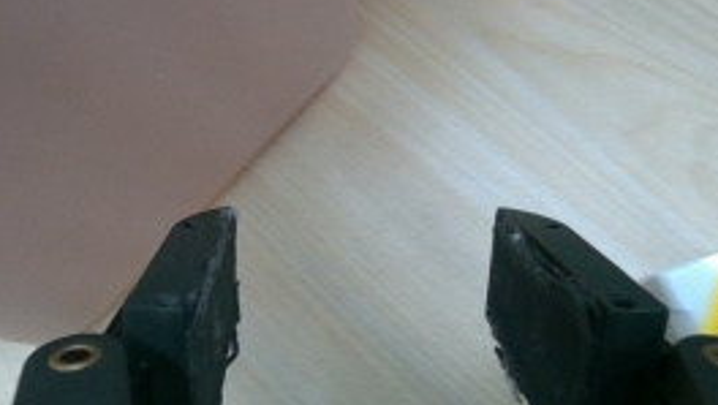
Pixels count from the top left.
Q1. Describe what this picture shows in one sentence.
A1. Two black gripper fingers are seen above a light wood-grain surface, with a large pinkish-brown object at the upper left and part of a white and yellow item at the right edge.

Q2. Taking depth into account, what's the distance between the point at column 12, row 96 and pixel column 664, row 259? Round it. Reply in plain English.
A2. distance from the point at column 12, row 96 to pixel column 664, row 259 is roughly 17 centimeters

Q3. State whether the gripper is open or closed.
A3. The gripper is open.

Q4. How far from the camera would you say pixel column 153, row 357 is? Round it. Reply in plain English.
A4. The distance between the camera and pixel column 153, row 357 comes out to 7 centimeters.

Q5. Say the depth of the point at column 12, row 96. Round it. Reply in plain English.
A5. The camera depth at the point at column 12, row 96 is 10 centimeters.

